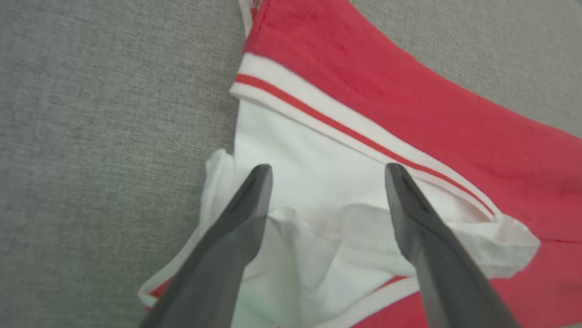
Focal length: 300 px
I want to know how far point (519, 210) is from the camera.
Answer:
It's about 178 millimeters away.
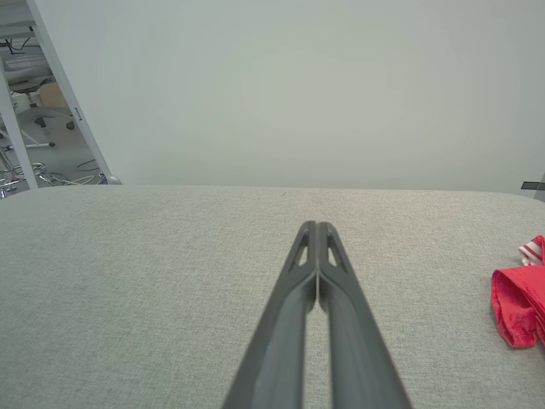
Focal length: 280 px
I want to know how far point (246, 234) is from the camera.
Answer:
It's about 388 millimeters away.
